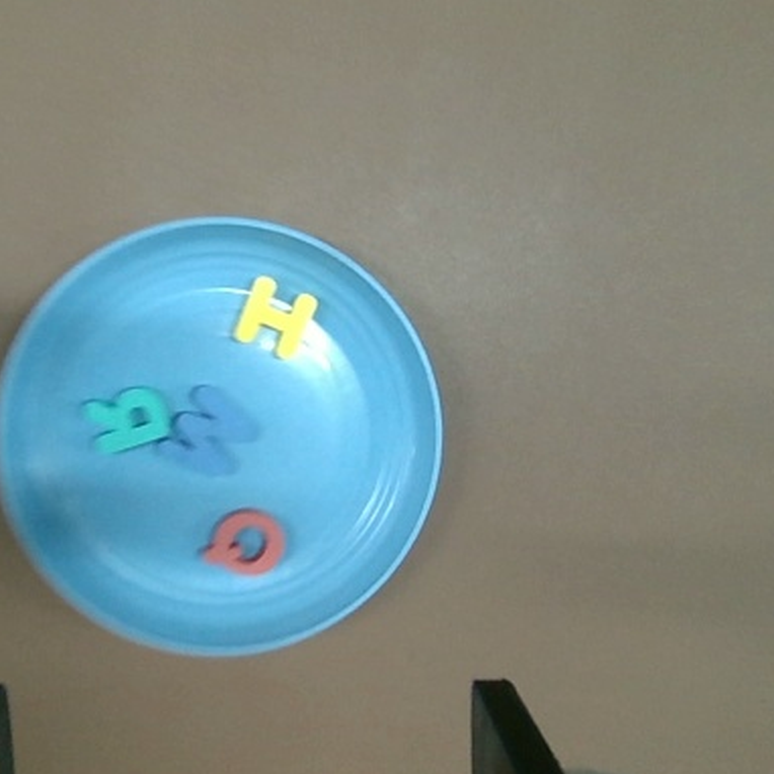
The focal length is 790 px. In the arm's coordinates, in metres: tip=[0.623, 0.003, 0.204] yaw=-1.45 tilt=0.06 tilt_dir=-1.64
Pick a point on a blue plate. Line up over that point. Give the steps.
Blue plate: pixel (215, 489)
Where the gripper would land: (241, 477)
Offset right in the picture ~ -0.013 m
Offset up in the picture ~ -0.006 m
Picture right, in the arm's axes = (cos(yaw), sin(yaw)) = (cos(-1.45), sin(-1.45)) = (0.121, -0.993)
Picture up, in the arm's axes = (-sin(yaw), cos(yaw)) = (0.993, 0.121)
Move = offset right * picture right + offset up * picture up = -0.013 * (0.121, -0.993) + (-0.006) * (0.993, 0.121) = (-0.008, 0.012) m
Target = tip + move = (0.623, 0.003) + (-0.008, 0.012) = (0.615, 0.015) m
Length of the move = sqrt((-0.008)**2 + 0.012**2) = 0.014 m
Lined up before the move (within 0.02 m)? 0.014 < 0.02, so yes
